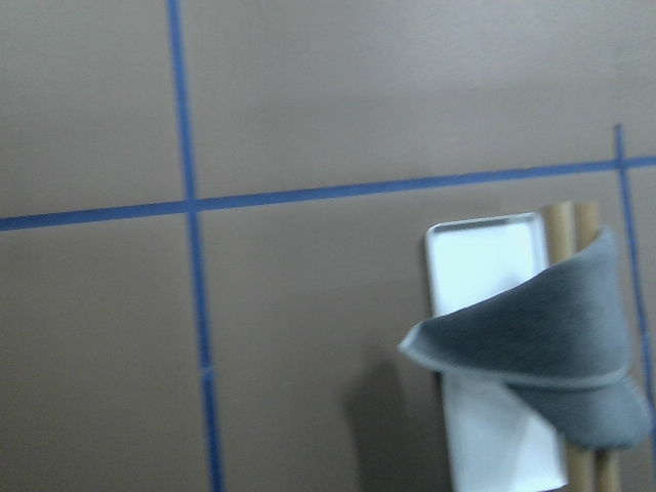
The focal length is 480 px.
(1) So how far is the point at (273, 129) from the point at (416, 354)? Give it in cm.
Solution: 21.9 centimetres
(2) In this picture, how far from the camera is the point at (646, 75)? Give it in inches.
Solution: 18.4 inches
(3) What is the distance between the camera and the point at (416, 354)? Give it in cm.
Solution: 35.8 centimetres
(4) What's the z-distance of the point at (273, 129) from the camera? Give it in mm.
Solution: 407 millimetres
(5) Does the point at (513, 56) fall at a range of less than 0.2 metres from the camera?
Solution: no
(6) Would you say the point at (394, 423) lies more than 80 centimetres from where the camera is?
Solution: no
